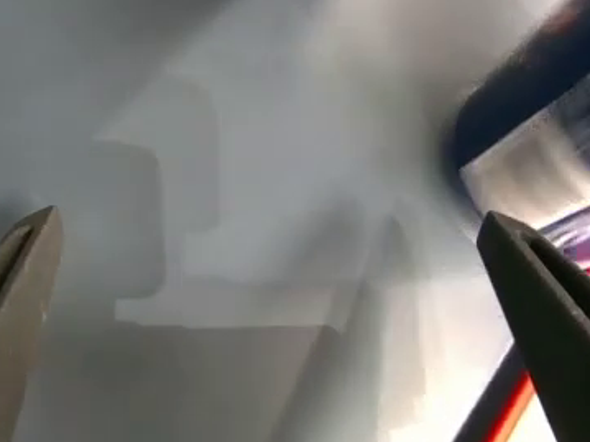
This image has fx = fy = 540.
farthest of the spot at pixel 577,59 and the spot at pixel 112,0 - the spot at pixel 112,0
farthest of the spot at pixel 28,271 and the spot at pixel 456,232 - the spot at pixel 456,232
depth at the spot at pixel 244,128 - 7 inches
